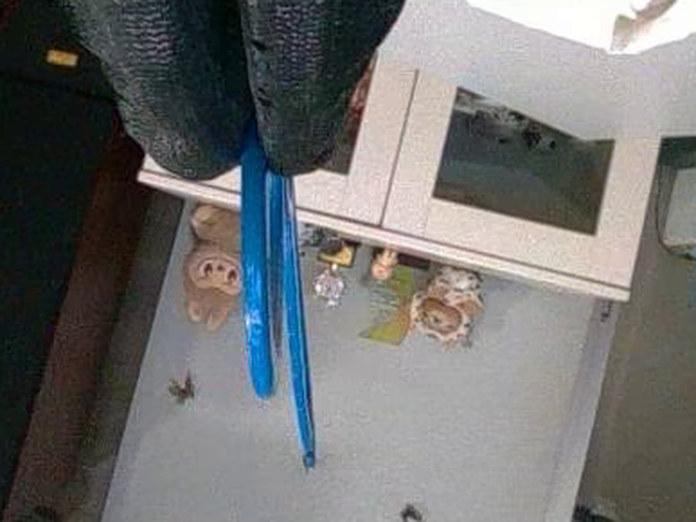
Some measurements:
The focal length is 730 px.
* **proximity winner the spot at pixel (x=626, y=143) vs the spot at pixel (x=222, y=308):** spot at pixel (x=626, y=143)
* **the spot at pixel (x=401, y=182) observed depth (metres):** 1.0
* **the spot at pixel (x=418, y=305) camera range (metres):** 1.4
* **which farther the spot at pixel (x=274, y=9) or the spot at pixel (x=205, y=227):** spot at pixel (x=205, y=227)
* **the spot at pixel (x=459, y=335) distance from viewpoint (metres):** 1.4
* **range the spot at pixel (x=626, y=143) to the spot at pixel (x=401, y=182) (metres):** 0.3
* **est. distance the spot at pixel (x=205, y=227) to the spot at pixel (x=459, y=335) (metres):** 0.5
